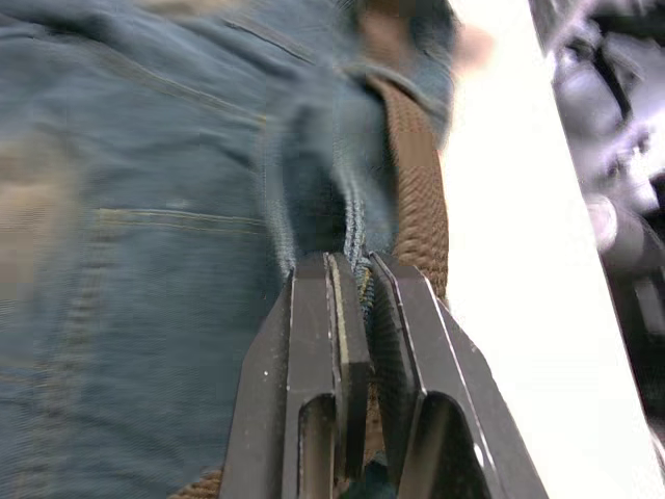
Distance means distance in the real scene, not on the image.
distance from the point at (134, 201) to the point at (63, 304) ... 6.5 centimeters.
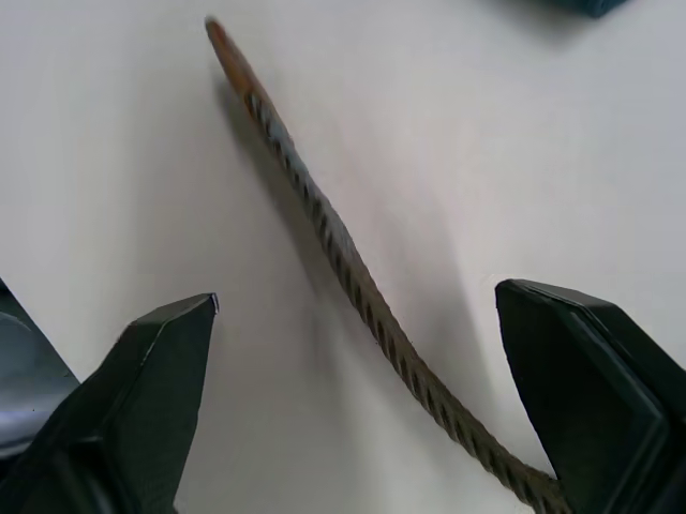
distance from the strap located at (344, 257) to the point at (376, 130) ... 4.4 centimeters.
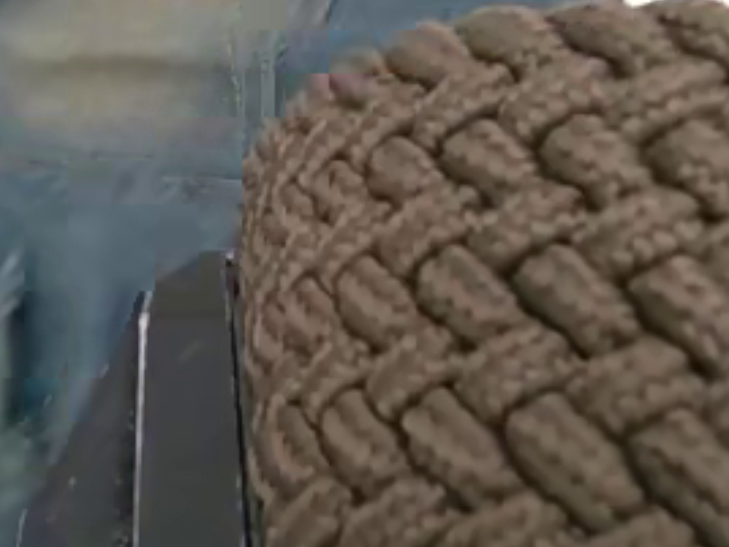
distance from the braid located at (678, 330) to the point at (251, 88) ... 28.0 centimeters.
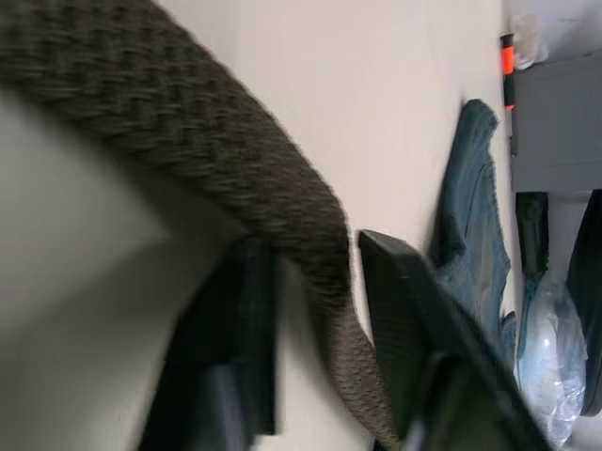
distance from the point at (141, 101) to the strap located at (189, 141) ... 1.0 centimeters.
